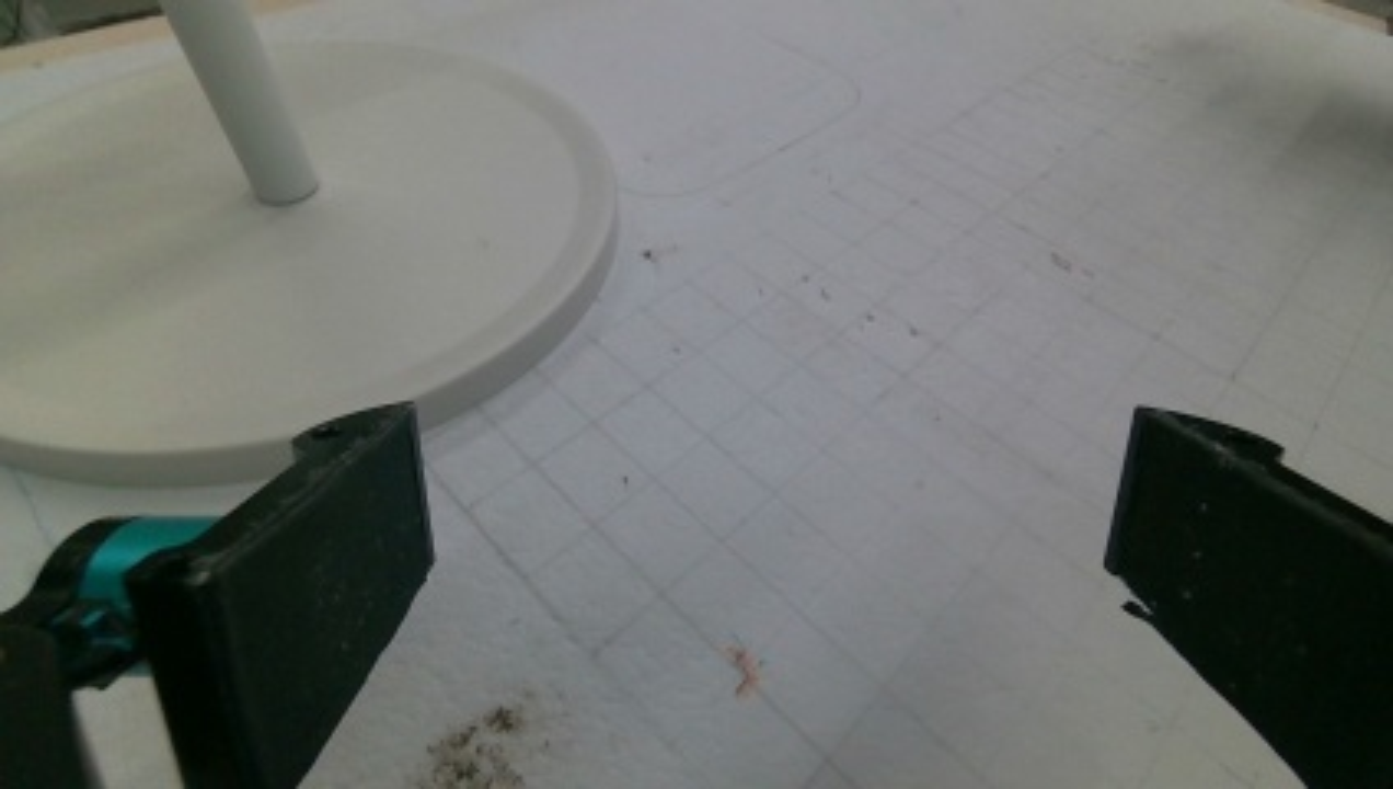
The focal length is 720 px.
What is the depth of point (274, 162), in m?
0.21
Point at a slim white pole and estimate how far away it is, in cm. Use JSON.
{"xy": [254, 123], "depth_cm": 20.2}
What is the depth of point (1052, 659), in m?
0.16
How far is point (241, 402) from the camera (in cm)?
17.1
